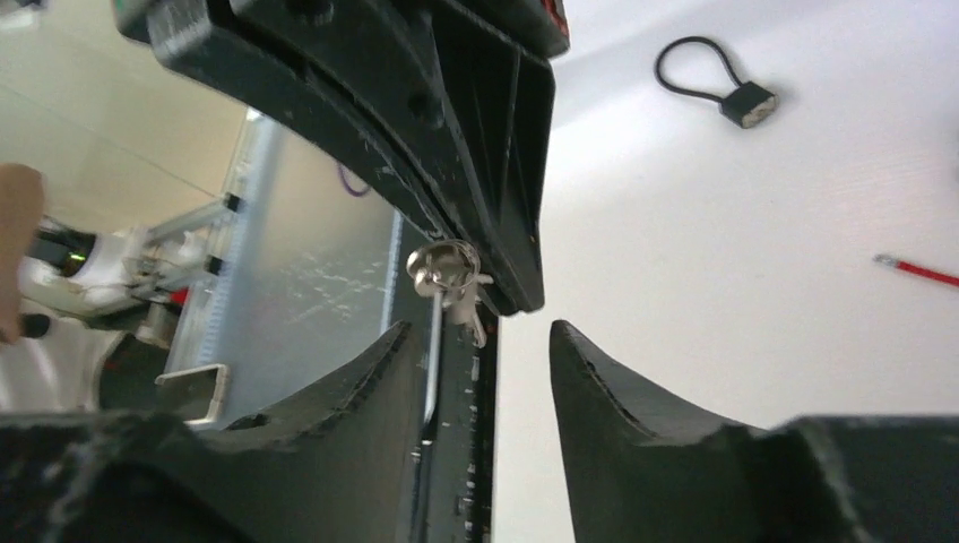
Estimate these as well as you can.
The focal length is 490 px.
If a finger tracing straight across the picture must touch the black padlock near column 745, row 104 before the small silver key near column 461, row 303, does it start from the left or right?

right

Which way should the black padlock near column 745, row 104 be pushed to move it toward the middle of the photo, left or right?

left

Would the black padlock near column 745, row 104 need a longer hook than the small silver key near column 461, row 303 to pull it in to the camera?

yes

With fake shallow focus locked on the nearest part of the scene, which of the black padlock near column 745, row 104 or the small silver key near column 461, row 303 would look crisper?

the small silver key

